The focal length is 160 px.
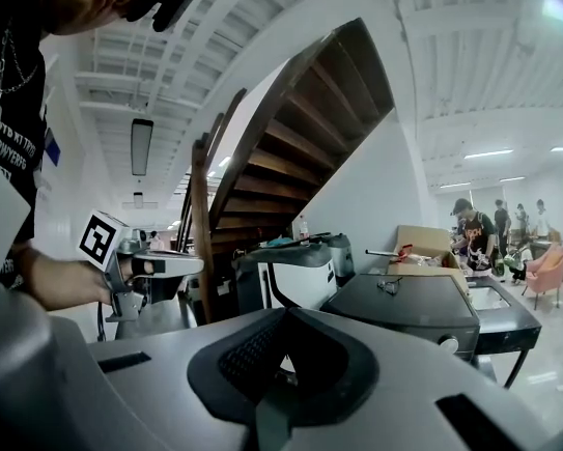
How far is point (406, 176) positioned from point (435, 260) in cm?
98.0

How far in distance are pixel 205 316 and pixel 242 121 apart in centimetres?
203.3

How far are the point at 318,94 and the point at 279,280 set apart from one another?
1438 mm

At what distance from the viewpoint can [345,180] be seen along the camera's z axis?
1890 millimetres

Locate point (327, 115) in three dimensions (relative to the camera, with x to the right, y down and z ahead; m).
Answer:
(0.427, -1.069, 1.301)

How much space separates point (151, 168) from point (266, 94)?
8.300 feet

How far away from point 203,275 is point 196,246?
31.6cm

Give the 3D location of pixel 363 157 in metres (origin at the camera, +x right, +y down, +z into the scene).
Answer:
(1.011, -0.864, 1.719)

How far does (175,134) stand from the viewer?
1635 mm

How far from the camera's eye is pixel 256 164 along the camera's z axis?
127.8 centimetres

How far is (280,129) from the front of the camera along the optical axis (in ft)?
3.852

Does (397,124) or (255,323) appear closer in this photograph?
(255,323)

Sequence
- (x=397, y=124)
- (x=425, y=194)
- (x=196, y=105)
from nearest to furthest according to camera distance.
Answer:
(x=196, y=105)
(x=397, y=124)
(x=425, y=194)

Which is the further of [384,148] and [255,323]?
[384,148]

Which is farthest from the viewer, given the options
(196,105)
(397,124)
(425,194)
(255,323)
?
(425,194)

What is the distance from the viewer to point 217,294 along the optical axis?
1.580 meters

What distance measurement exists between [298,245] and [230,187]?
761 millimetres

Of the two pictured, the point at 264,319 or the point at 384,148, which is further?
the point at 384,148

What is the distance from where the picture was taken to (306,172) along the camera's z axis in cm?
179.8

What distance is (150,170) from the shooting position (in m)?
2.300

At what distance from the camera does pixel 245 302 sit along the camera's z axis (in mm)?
1066

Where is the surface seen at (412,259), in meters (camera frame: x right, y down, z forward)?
(1.016, 0.264, 0.977)

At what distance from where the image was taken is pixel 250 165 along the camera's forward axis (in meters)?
1.279
